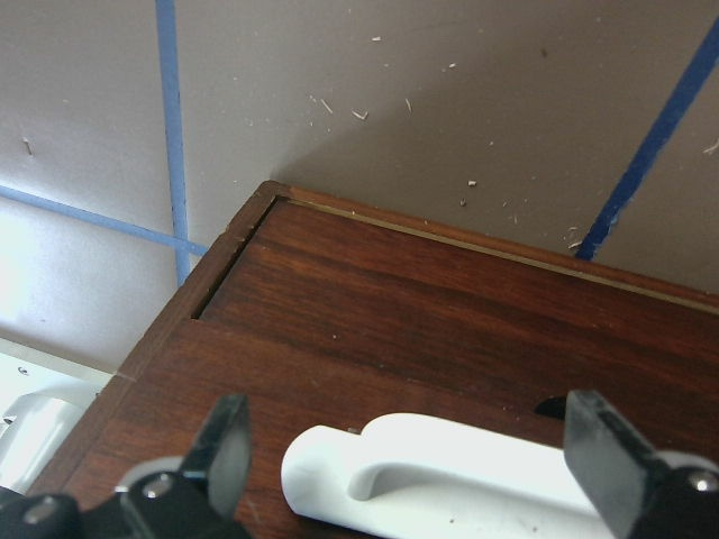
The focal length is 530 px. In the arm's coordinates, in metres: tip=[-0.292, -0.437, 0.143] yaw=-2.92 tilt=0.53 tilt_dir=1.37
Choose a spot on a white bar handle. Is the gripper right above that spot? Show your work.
White bar handle: pixel (449, 473)
Where the gripper would land: (459, 165)
Error right in the picture ~ 0.015 m
Error up in the picture ~ -0.018 m
Picture right, in the arm's axes = (cos(yaw), sin(yaw)) = (cos(-2.92), sin(-2.92)) = (-0.976, -0.220)
Picture up, in the arm's axes = (-sin(yaw), cos(yaw)) = (0.220, -0.976)
Move = error right * picture right + error up * picture up = 0.015 * (-0.976, -0.220) + (-0.018) * (0.220, -0.976) = (-0.019, 0.014) m
New position = tip + move = (-0.292, -0.437) + (-0.019, 0.014) = (-0.311, -0.423) m
Distance to move = sqrt((-0.019)**2 + 0.014**2) = 0.024 m
Lined up (within 0.02 m)? 0.024 >= 0.02, so no
